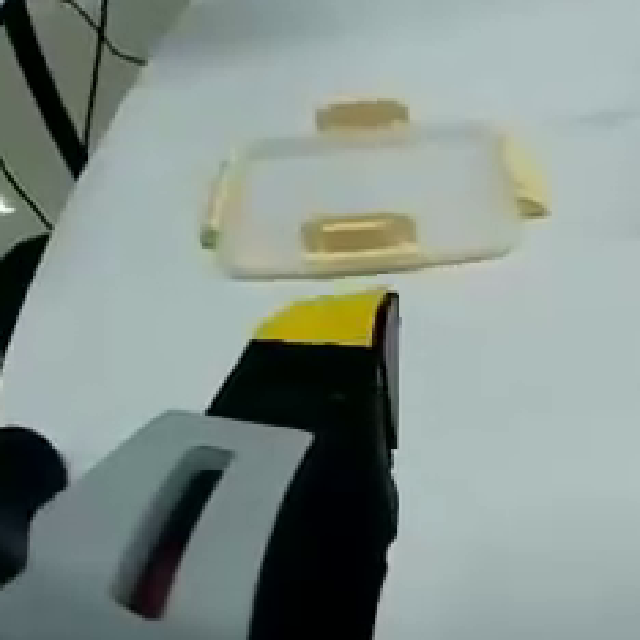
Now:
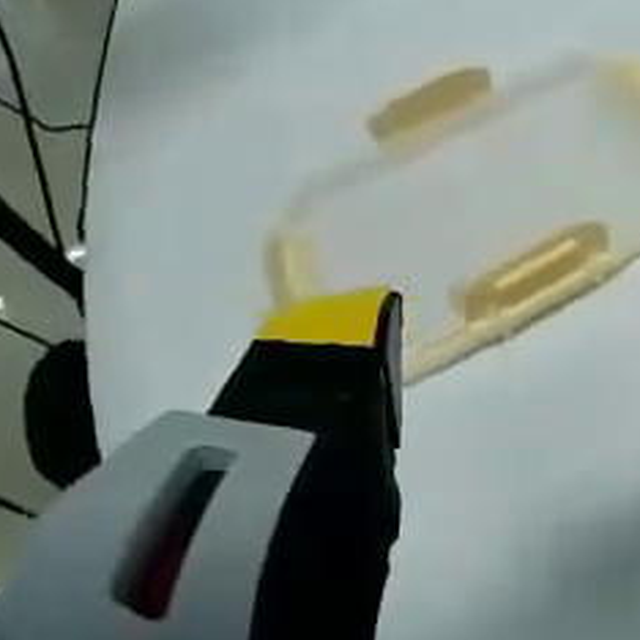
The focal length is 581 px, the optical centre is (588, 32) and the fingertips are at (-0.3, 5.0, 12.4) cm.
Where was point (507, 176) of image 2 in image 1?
[387, 182]
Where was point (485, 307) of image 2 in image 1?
[317, 244]
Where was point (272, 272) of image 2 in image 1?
[211, 194]
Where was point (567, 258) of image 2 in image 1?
[380, 232]
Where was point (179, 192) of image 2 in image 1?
[181, 122]
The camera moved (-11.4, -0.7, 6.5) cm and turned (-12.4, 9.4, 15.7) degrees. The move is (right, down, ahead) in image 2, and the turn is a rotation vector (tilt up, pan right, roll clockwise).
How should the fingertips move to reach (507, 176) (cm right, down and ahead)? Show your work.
In image 1: (387, 182)
Lens distortion: large, but it mostly cancels out here
With the camera's turn undone = (387, 182) rotated by (12.4, -9.4, -15.7) degrees = (319, 122)
Disparity in x = 319 − 507 = -188 px
Pixels from centre = 319 − 588 = -269 px
Depth = (focal length × move right − pixels from centre × move ahead) ÷ disparity = (581 × (-11.4) − (-269) × 6.5) ÷ (-188) = (-6623.4 − (-1748.5)) ÷ (-188) = -4874.9 ÷ (-188) = 25.9 cm
Right of the camera ≈ -3.7 cm
Down from the camera ≈ 6.6 cm
Offset = (right, down, depth) − fingertips = (-3.7, 6.6, 25.9) − (-0.3, 5.0, 12.4) = (-3.4, 1.6, 13.5) cm
If I closed now, would that point be between the fingertips? no
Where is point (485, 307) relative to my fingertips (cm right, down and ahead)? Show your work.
In image 1: (317, 244)
Lens distortion: too large to triangulate
Estimated depth ≈ 18.7 cm
Right of the camera ≈ -3.6 cm
Down from the camera ≈ 9.7 cm
Offset = (right, down, depth) − fingertips = (-3.6, 9.7, 18.7) − (-0.3, 5.0, 12.4) = (-3.3, 4.7, 6.3) cm
If I closed now, would that point be between the fingertips? no
